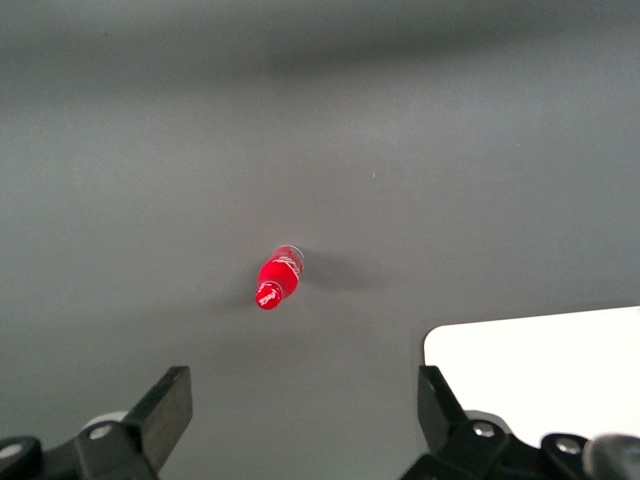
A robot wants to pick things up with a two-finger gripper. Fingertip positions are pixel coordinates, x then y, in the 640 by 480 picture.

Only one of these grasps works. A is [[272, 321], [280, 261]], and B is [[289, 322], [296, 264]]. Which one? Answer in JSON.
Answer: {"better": "A", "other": "slips"}

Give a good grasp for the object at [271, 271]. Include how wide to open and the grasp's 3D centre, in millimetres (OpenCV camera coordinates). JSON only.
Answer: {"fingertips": [[260, 265], [283, 316]], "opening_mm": 65, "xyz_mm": [-60, 58, 440]}

